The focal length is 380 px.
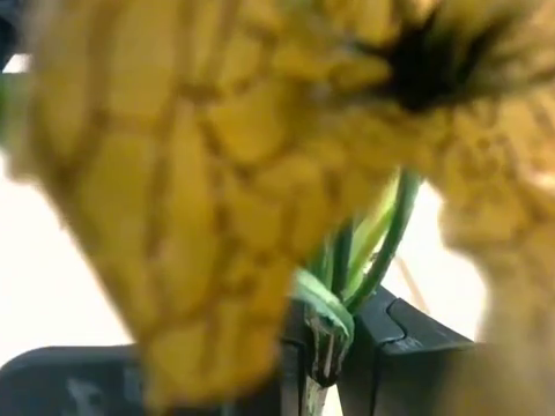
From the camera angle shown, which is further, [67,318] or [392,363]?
[67,318]

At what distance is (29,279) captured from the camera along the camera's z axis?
0.405m

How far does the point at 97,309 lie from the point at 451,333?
0.395 m

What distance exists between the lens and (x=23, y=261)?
0.420 metres

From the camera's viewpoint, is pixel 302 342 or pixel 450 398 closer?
pixel 450 398

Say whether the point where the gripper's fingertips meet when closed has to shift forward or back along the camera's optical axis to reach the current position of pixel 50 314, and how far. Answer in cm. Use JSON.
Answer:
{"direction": "forward", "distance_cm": 27.0}

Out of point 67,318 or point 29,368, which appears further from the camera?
point 67,318

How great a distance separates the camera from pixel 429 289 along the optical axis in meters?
0.248

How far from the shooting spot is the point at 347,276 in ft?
0.282

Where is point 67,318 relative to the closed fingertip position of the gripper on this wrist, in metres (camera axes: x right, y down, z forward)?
(-0.221, 0.092, 0.268)

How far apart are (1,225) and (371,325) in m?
0.518

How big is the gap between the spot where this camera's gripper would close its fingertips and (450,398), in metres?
0.068

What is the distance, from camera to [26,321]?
372mm

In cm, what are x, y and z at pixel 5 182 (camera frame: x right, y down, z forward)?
(-36.0, -3.4, 50.4)

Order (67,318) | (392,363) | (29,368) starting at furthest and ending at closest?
(67,318) > (392,363) > (29,368)

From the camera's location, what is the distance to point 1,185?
498mm

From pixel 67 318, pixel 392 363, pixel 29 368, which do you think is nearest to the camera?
pixel 29 368

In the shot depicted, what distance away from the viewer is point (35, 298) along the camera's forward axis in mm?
390

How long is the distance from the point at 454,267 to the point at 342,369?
0.695 ft

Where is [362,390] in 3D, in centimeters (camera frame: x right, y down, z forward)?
(1.6, 3.4, 6.9)

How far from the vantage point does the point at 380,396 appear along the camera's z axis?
60 millimetres

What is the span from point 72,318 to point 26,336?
0.041 meters

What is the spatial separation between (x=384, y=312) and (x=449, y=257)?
0.737 ft

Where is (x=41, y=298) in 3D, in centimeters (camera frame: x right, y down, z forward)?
(-24.2, 9.3, 39.0)

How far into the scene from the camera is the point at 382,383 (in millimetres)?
60

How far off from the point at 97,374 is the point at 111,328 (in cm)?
38.3
